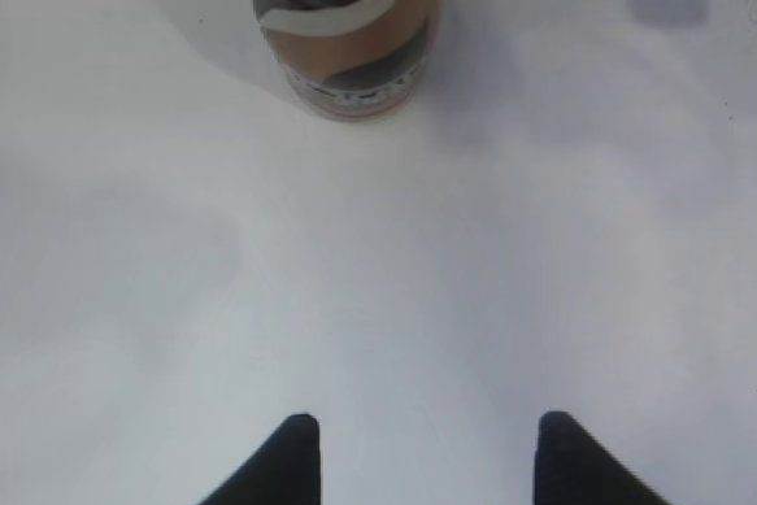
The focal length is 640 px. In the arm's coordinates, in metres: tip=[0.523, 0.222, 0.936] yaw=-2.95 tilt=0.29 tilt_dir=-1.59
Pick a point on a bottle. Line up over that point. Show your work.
Bottle: at (353, 55)
Where the gripper would land: (401, 330)
Gap right in the image ≈ -0.017 m
Gap up in the image ≈ 0.094 m
Image right, in the arm's axes = (cos(yaw), sin(yaw)) = (cos(-2.95), sin(-2.95)) = (-0.982, -0.190)
Image up, in the arm's axes = (-sin(yaw), cos(yaw)) = (0.190, -0.982)
Move = gap right * image right + gap up * image up = -0.017 * (-0.982, -0.190) + 0.094 * (0.190, -0.982) = (0.035, -0.089) m
Goal = tip + move = (0.523, 0.222) + (0.035, -0.089) = (0.558, 0.133) m
Distance to move = sqrt(0.035^2 + (-0.089)^2) = 0.096 m
Already lined up (within 0.02 m)? 0.096 >= 0.02, so no
